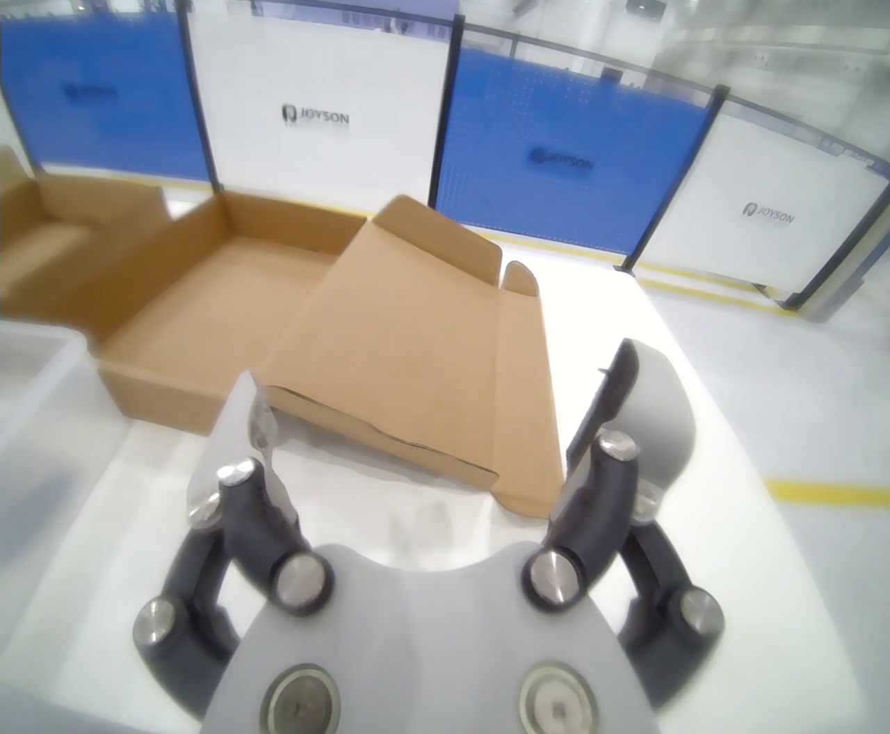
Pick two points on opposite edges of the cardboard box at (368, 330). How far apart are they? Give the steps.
Actual size ≈ 48.0 cm
Opposite edges: (107, 266), (549, 376)
Size in the image = √((549 - 107)² + (376 - 266)²) = 455 px
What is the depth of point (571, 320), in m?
0.47
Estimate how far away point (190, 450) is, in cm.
27.0
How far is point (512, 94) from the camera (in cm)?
180.2
